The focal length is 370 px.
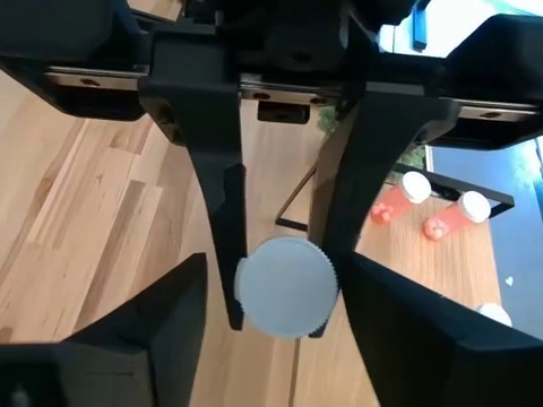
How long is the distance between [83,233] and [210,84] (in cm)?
38.5

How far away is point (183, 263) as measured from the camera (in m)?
0.095

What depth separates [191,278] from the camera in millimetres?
84

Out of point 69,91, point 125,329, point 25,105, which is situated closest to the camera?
point 125,329

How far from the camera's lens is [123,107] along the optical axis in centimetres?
15.3

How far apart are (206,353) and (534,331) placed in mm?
1695

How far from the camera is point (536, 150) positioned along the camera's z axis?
7.053 feet

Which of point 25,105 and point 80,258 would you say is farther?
point 25,105

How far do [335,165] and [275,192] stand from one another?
0.398 meters

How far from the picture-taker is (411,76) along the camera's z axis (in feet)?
0.427

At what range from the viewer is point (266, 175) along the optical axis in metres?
0.536

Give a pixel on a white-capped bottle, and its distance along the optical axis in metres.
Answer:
(286,287), 0.105 metres

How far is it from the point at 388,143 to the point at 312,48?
41 millimetres

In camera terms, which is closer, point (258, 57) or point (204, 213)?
point (258, 57)

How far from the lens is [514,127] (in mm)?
140

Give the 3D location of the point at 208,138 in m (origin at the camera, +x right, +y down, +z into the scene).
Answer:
(-0.021, -0.022, 0.120)

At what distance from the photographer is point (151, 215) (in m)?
0.462

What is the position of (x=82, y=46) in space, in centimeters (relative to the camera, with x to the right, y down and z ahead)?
(-5.3, -4.4, 9.8)
